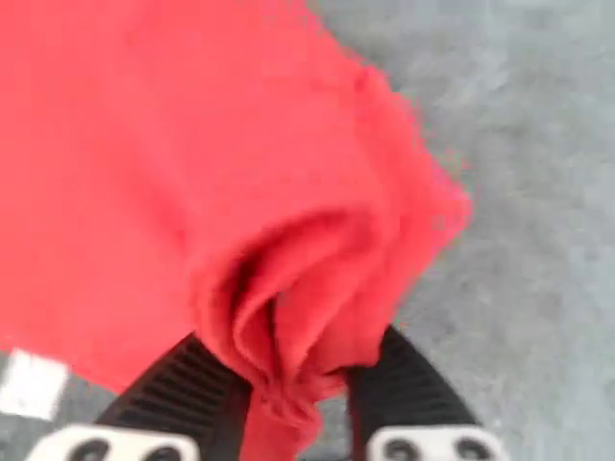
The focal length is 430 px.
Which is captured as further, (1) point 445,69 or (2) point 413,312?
(2) point 413,312

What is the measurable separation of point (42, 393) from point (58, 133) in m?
0.113

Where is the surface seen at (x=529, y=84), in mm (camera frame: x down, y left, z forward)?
(-54, -78, 160)

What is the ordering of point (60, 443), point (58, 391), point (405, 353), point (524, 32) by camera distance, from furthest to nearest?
point (58, 391), point (524, 32), point (405, 353), point (60, 443)

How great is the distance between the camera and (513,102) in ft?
0.532

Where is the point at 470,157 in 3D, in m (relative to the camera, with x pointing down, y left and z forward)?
(-0.028, -0.060, 0.169)

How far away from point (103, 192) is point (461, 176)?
5.15 inches

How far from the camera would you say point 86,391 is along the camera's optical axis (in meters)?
0.181

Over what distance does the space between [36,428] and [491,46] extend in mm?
239

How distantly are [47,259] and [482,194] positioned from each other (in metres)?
0.165

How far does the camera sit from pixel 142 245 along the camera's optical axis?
0.150 m

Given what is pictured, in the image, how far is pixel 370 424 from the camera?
0.271 ft

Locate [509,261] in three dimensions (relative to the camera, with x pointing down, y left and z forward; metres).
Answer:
(0.014, -0.086, 0.193)

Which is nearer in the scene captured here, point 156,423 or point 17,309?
point 156,423

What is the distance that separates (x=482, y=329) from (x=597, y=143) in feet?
0.311

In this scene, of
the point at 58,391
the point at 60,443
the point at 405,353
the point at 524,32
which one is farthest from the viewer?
the point at 58,391

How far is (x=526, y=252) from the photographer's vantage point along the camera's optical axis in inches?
7.58

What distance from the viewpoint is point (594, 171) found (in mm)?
181

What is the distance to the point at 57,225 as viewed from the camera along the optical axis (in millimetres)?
147

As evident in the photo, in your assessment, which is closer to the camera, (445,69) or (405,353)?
(405,353)

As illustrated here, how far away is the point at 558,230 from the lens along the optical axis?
0.190 meters

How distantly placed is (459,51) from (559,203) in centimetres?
8.1

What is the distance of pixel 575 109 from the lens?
167 mm
